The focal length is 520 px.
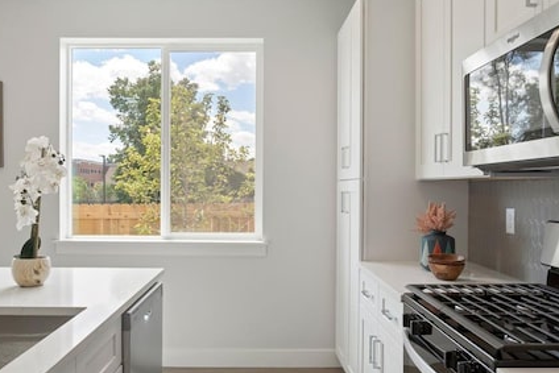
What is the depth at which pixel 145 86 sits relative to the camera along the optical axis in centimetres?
375

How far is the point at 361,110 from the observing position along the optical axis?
2870mm

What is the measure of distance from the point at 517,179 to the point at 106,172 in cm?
268

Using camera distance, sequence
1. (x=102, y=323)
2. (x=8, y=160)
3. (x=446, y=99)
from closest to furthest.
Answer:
(x=102, y=323), (x=446, y=99), (x=8, y=160)

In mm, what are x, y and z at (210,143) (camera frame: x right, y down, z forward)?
(-504, -315, 3762)

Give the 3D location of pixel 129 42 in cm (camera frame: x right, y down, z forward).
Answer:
(-107, -102, 368)

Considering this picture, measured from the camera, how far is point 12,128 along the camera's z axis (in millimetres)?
3572

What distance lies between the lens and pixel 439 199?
9.48 feet

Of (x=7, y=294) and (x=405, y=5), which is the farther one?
(x=405, y=5)

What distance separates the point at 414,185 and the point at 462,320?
1.48 m

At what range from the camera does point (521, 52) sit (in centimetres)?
166

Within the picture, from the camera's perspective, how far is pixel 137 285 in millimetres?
2090

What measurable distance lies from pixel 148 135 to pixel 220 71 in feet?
2.29

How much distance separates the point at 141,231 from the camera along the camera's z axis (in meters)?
3.73

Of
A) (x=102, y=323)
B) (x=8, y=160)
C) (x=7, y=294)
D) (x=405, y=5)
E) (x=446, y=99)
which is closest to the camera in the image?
(x=102, y=323)

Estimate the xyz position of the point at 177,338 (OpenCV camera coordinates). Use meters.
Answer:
(-0.71, 1.06, 3.59)

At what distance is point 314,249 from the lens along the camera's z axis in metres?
3.64

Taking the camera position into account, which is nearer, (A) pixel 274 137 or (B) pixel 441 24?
(B) pixel 441 24

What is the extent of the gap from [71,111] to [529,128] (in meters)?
3.12

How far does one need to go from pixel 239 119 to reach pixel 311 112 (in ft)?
1.76

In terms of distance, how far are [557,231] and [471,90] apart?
0.61 meters

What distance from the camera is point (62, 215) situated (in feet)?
11.9

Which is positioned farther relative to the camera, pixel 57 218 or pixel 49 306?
pixel 57 218
